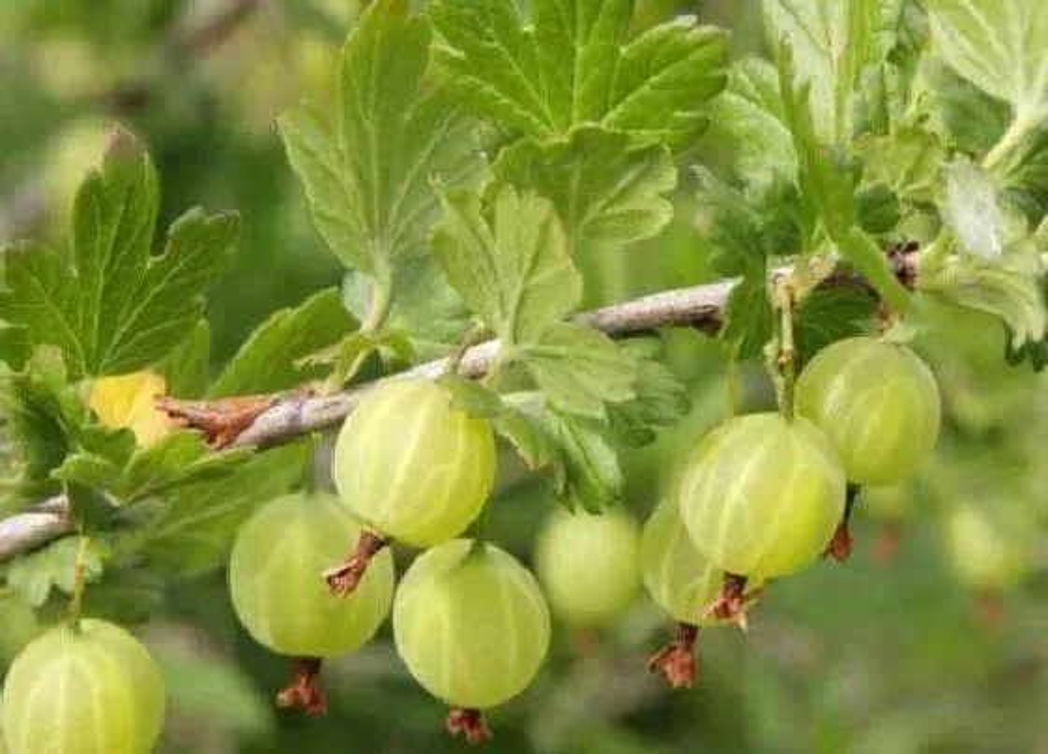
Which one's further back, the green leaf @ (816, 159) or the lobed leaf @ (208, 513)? lobed leaf
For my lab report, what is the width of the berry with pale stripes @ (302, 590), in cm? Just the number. 1.8
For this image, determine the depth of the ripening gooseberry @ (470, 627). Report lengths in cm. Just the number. 32.0
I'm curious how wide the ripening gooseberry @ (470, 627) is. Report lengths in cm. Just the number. 1.7
